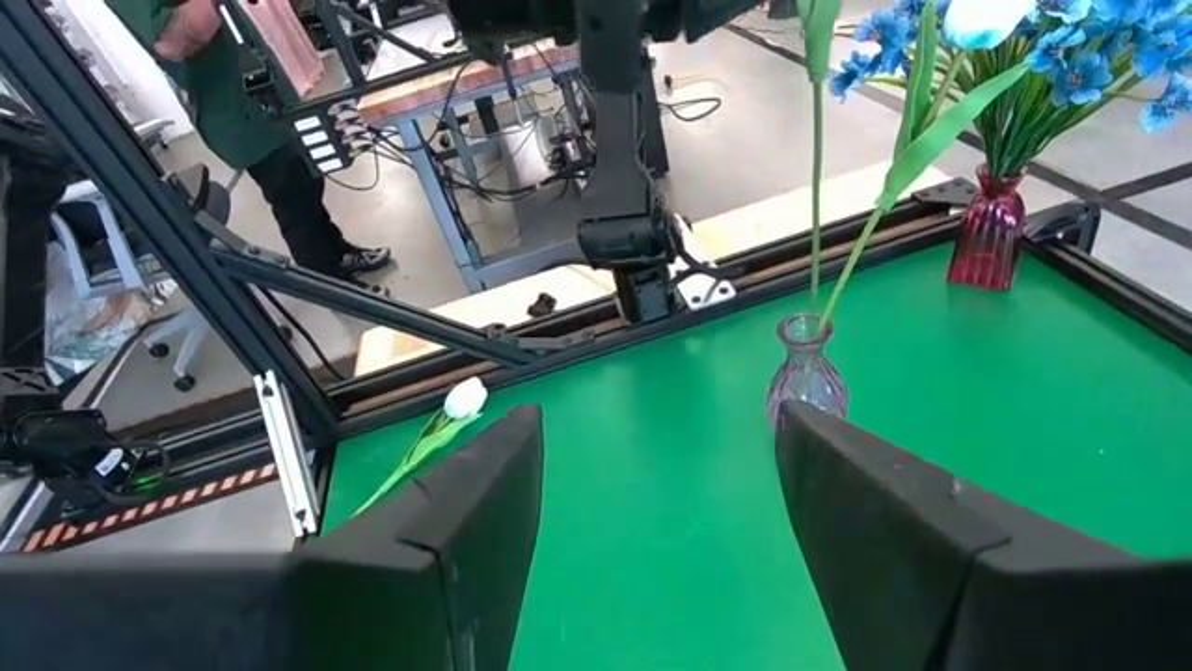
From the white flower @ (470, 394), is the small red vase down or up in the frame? Up
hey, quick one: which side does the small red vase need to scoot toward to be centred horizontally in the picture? Left
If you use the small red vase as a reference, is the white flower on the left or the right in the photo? Left
